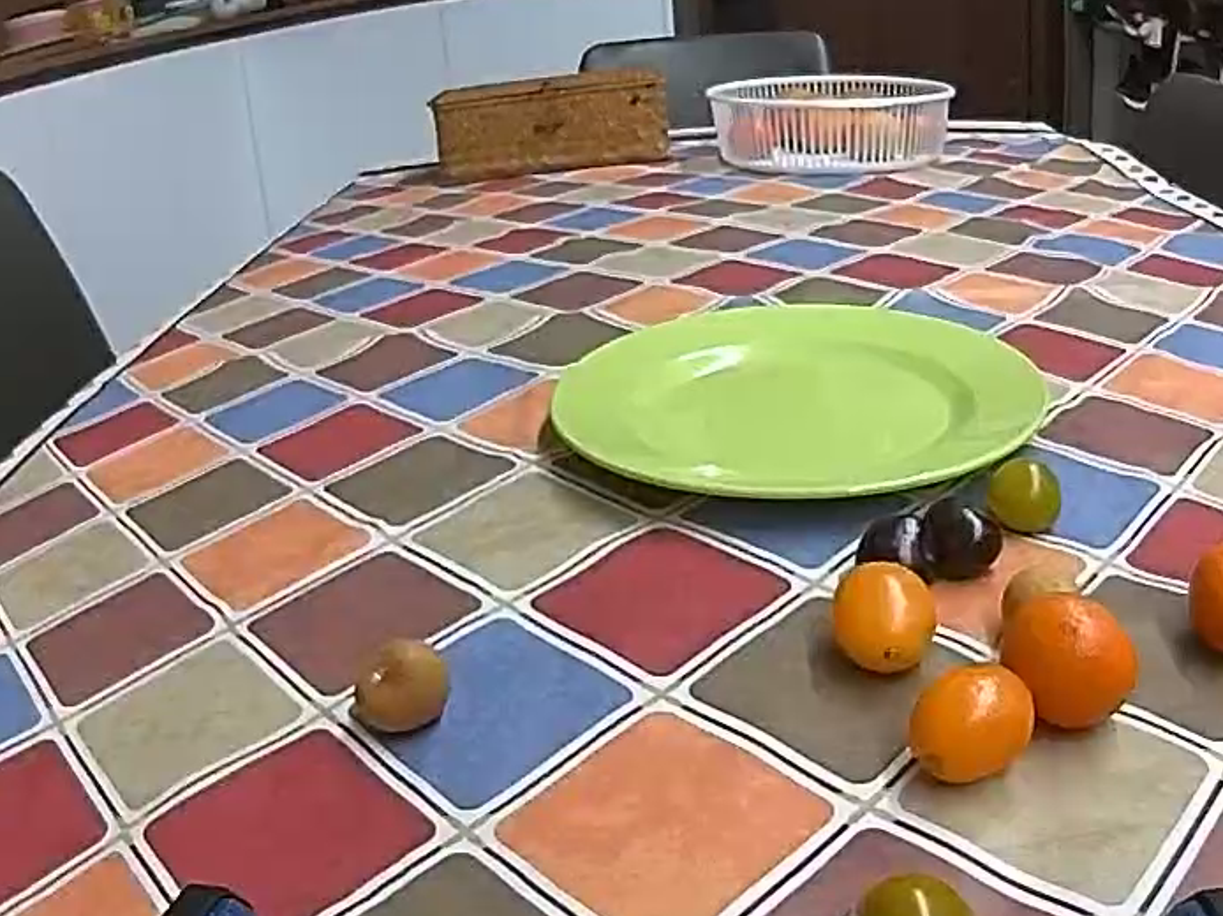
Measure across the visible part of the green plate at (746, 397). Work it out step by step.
True size: about 21.8 cm
Opposite edges: (552, 402), (1049, 402)
Size in pixels = 1049 - 552 = 497 px
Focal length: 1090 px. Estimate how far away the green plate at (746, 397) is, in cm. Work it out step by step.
Distance from the camera = focal length * true size / size in pixels = 1090 * 21.8 / 497 = 47.8 cm
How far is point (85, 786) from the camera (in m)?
0.297
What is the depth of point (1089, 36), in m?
2.199
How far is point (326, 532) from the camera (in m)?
0.427
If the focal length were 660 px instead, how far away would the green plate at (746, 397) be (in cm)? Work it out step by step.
Distance from the camera = focal length * true size / size in pixels = 660 * 21.8 / 497 = 28.9 cm
